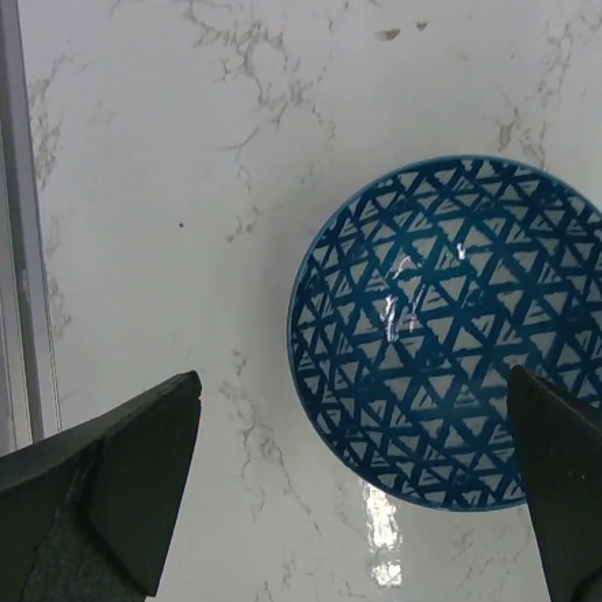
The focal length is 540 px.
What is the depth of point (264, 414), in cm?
24.1
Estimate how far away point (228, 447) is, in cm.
24.2
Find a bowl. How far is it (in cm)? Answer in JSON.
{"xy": [470, 266], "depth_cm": 21.8}
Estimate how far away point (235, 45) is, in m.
0.24
